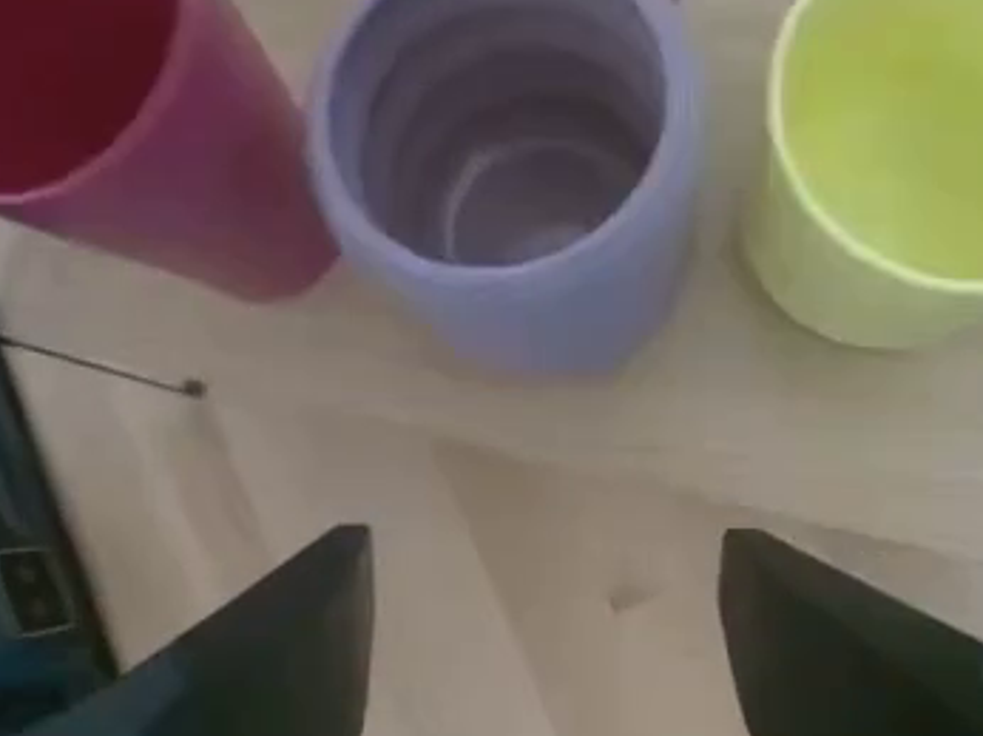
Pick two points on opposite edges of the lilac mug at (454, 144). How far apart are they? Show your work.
Physical size ≈ 8.3 cm
Opposite edges: (308, 144), (700, 144)
Apparent size = 700 − 308 = 392 px
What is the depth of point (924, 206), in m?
0.252
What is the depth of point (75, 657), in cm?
44.6
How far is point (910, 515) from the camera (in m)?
0.266
